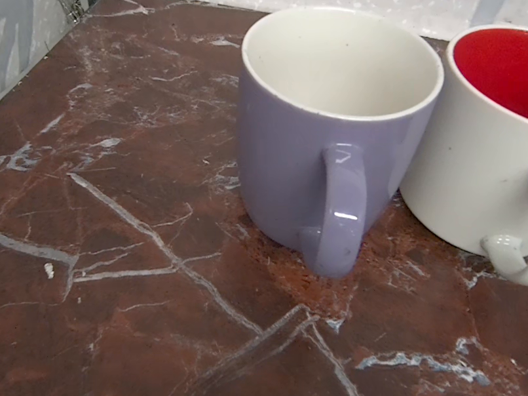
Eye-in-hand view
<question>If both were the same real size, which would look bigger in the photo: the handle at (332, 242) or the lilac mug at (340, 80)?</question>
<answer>The handle</answer>
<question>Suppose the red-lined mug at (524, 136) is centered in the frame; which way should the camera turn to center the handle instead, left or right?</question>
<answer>Left</answer>
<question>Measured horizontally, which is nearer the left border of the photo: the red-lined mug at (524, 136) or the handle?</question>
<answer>The handle</answer>
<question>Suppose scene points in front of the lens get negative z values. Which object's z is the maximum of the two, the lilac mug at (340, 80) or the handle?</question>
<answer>The handle</answer>
